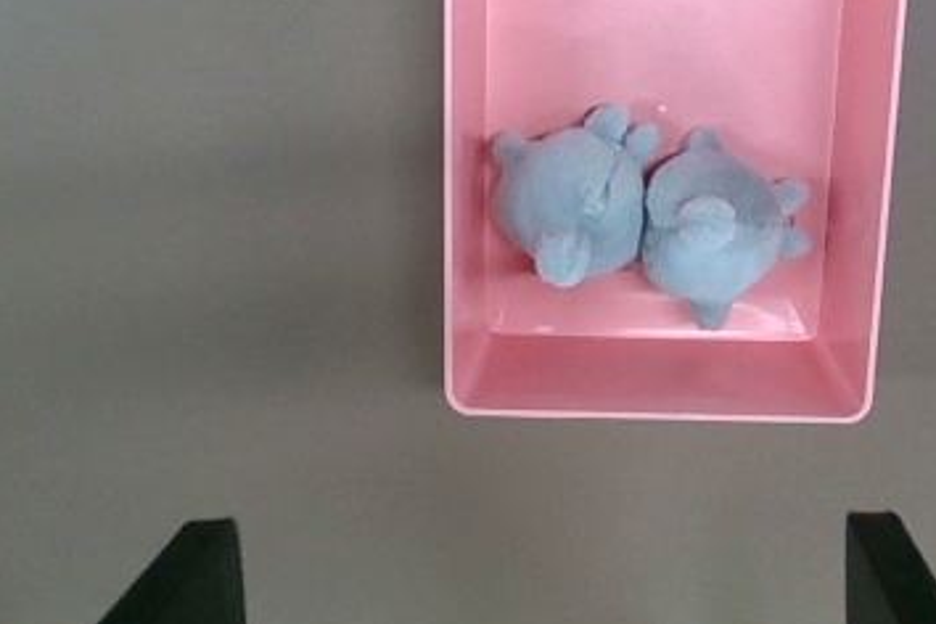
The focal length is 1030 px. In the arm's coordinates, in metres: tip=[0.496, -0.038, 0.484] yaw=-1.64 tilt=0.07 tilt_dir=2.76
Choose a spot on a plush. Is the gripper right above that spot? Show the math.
Plush: at (572, 183)
Going straight down, the gripper lands at: (603, 115)
Offset right in the image ~ -0.018 m
Offset up in the image ~ -0.033 m
Image right, in the arm's axes = (cos(yaw), sin(yaw)) = (cos(-1.64), sin(-1.64)) = (-0.069, -0.998)
Image up, in the arm's axes = (-sin(yaw), cos(yaw)) = (0.998, -0.069)
Move = offset right * image right + offset up * image up = -0.018 * (-0.069, -0.998) + (-0.033) * (0.998, -0.069) = (-0.032, 0.020) m
Target = tip + move = (0.496, -0.038) + (-0.032, 0.020) = (0.464, -0.018) m
Length of the move = sqrt((-0.032)**2 + 0.020**2) = 0.038 m
Lined up (within 0.02 m)? 0.038 >= 0.02, so no
